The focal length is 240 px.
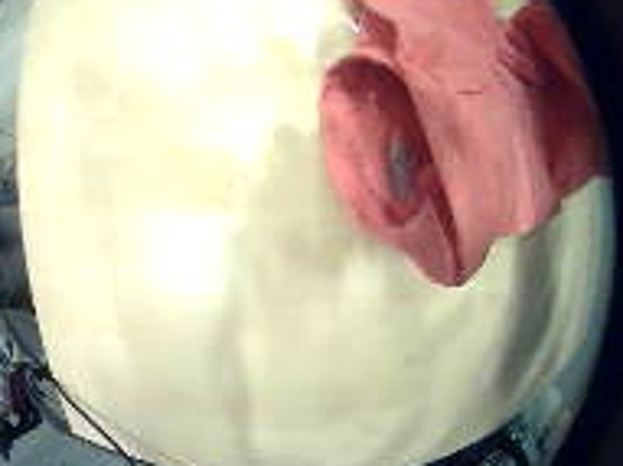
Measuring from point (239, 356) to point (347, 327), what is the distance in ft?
0.295

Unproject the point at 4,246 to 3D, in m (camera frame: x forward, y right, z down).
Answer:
(0.624, -1.697, 0.090)

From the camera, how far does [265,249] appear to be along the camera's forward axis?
0.592 ft

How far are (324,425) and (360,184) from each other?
0.216 m

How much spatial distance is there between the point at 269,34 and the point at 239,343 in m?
0.250

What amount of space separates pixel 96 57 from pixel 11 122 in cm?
164.2

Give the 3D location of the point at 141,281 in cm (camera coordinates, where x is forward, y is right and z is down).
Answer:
(16.6, -13.5, 4.3)

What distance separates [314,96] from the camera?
175mm

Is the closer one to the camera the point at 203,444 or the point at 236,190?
the point at 236,190

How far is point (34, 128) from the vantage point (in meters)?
0.123

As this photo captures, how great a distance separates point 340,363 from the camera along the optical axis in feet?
0.669

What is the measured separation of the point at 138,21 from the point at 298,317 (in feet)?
0.973

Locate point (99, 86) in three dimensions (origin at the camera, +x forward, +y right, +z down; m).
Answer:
(0.138, -0.169, -0.140)

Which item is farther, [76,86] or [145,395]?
[145,395]

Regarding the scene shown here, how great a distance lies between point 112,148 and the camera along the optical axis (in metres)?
0.148

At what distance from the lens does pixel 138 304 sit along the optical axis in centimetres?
16.7

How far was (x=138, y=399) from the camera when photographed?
17.8 centimetres

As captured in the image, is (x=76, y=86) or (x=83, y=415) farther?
(x=83, y=415)

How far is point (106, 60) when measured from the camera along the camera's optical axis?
136 millimetres

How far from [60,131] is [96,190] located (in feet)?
0.264

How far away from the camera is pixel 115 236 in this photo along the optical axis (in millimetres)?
157
